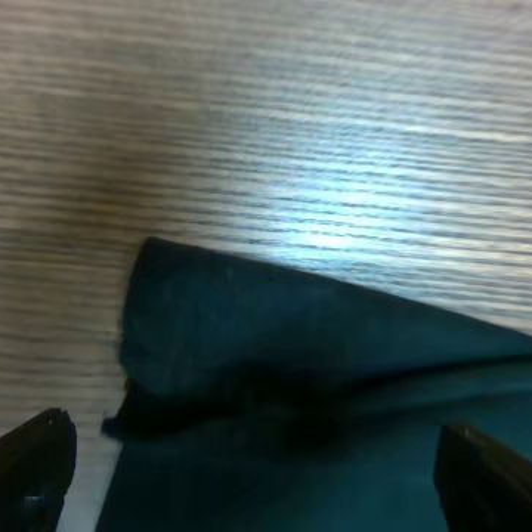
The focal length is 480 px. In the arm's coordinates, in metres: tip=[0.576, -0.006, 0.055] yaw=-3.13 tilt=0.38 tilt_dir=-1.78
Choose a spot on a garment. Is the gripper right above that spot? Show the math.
Garment: at (305, 376)
Spot straight below the gripper: (240, 363)
Offset right in the picture ≈ 0.020 m
Offset up in the picture ≈ -0.004 m
Picture right, in the arm's axes = (cos(yaw), sin(yaw)) = (cos(-3.13), sin(-3.13)) = (-1.000, -0.012)
Picture up, in the arm's axes = (-sin(yaw), cos(yaw)) = (0.012, -1.000)
Move = offset right · picture right + offset up · picture up = 0.020 · (-1.000, -0.012) + (-0.004) · (0.012, -1.000) = (-0.020, 0.004) m
Target = tip + move = (0.576, -0.006) + (-0.020, 0.004) = (0.556, -0.002) m
Distance to move = √((-0.020)² + 0.004²) = 0.02040 m
Lined up (within 0.02 m)? 0.02040 ≥ 0.02, so no
